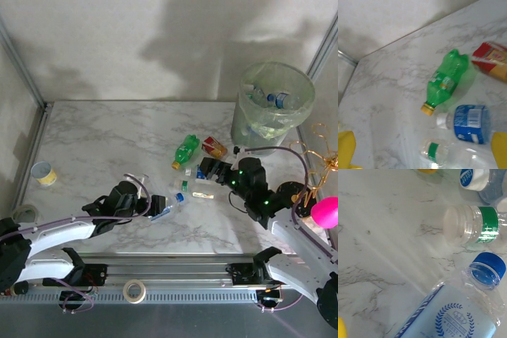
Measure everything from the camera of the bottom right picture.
For the fingertips to meet the blue-capped bottle at (445, 332), what sideways, vertical and forward/back shift is required? Use millimeters. Just the number. Positive means right and up and forward.
(5, -20, 15)

